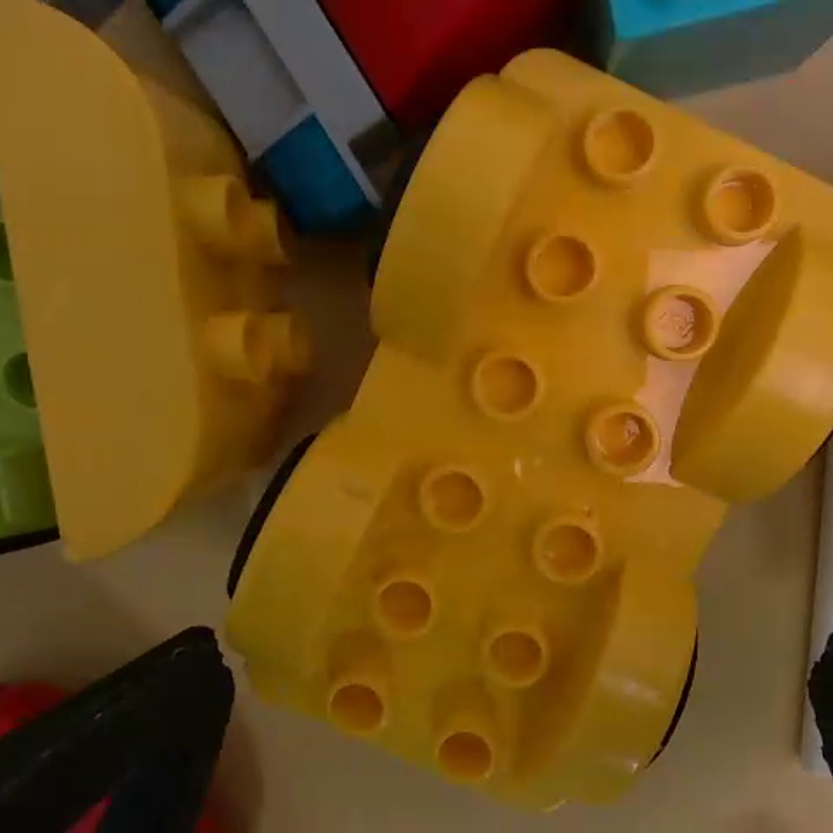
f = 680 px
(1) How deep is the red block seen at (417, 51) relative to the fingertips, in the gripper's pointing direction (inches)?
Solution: 1.0 inches
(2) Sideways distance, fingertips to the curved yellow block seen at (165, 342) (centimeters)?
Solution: 4.0 centimeters left
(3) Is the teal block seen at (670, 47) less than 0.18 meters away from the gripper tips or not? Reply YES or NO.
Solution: YES
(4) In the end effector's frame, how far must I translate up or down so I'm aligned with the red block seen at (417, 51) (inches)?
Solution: 3.0 inches up
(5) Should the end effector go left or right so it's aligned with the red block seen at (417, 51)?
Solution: left
